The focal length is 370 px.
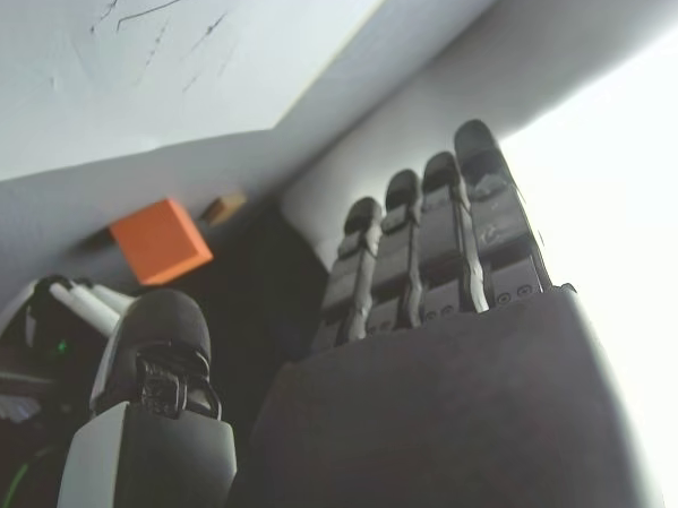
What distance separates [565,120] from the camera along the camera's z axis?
330 millimetres

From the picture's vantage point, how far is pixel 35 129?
0.167 metres

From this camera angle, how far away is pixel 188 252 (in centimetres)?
36.3

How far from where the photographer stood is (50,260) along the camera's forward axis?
1.130ft

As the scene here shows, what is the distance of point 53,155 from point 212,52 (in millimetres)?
92

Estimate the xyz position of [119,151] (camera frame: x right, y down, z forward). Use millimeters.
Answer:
(-124, -58, 222)

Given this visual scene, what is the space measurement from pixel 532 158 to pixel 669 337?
23.1 cm

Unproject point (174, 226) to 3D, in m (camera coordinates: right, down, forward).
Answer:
(-0.154, -0.025, 0.363)

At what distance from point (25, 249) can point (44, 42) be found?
0.227 metres

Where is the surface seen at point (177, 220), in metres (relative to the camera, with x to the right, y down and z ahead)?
(-0.152, -0.032, 0.365)

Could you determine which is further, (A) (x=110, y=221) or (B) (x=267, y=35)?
(A) (x=110, y=221)

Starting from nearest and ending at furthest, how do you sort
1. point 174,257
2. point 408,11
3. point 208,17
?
point 208,17 → point 408,11 → point 174,257

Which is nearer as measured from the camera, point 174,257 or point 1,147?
point 1,147

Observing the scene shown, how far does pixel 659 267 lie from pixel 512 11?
272mm

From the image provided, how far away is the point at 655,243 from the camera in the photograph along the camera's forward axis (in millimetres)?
331

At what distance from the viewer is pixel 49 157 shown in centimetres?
18.9

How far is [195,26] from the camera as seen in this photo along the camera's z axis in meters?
0.165

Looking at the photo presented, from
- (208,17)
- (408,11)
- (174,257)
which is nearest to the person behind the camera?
(208,17)

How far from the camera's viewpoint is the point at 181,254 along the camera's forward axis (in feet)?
1.187

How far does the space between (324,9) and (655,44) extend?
0.844 ft

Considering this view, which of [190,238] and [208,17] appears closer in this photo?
[208,17]

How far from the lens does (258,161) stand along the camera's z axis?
0.383 m

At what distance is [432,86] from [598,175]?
0.181 m
